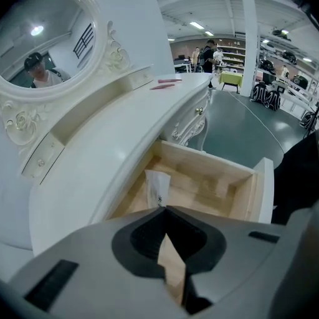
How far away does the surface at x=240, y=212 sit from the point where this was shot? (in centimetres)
Depth: 12.0cm.
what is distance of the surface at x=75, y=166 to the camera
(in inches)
Approximately 6.6in.
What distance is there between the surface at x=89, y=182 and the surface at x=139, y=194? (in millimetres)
Approximately 136mm.
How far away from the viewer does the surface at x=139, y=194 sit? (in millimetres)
About 240mm from the camera.
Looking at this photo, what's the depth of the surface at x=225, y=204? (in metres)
It's 0.174m away.
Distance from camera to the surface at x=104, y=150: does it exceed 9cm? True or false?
true
